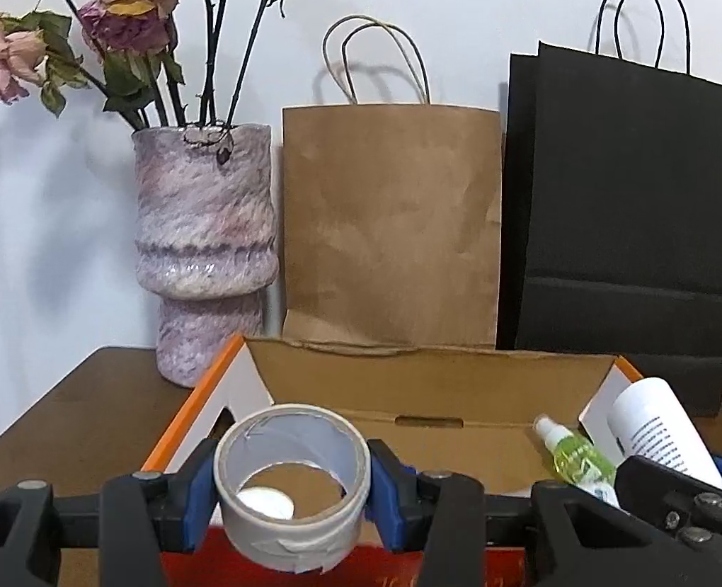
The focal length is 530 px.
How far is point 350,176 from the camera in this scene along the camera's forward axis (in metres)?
0.481

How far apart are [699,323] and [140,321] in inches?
24.10

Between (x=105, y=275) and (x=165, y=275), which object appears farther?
(x=105, y=275)

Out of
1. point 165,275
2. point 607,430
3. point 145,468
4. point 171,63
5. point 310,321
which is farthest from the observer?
point 310,321

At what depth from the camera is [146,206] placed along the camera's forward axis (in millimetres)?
424

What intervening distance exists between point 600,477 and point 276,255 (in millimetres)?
339

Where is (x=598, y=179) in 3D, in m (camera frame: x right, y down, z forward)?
(0.208, -0.099, 0.420)

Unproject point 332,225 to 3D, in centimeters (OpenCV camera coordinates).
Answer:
(-2.6, -6.4, 49.2)

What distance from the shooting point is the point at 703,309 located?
43.8 centimetres

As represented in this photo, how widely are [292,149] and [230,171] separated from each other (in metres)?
0.090

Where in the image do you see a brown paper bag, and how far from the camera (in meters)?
[391,224], 0.479 meters

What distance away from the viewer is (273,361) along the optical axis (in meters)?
0.433

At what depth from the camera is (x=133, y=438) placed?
387 mm

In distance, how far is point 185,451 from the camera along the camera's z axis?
0.914 feet

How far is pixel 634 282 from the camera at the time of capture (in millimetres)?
438

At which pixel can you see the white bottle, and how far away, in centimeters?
[662,434], 15.4 centimeters

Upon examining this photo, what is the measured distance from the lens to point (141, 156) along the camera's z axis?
1.365 ft

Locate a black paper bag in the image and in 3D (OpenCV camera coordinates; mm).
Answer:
(629, 211), at (240, -74, 424)

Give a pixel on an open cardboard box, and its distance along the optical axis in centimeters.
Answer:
[439, 378], 43.3 centimeters

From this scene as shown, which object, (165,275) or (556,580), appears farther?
(165,275)

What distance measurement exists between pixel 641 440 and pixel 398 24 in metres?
0.462
